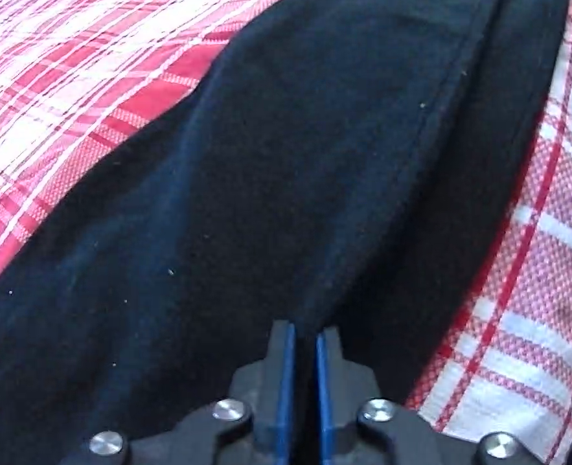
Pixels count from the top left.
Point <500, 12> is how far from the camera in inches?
6.5 inches
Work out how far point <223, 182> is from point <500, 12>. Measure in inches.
6.6 inches
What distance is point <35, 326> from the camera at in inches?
5.3 inches
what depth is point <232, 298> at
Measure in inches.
5.0 inches
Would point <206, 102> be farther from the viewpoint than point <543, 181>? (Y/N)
Y
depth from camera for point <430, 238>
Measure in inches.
5.1 inches
